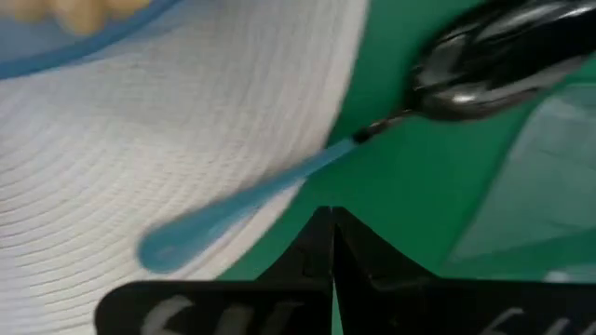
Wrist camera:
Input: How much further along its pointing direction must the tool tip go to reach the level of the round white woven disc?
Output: 3.1 cm.
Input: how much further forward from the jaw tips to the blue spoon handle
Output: 2.8 cm.
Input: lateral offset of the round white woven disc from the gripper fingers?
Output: 7.7 cm left.
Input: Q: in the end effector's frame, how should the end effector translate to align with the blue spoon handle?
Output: 6.9 cm left, 2.8 cm down.
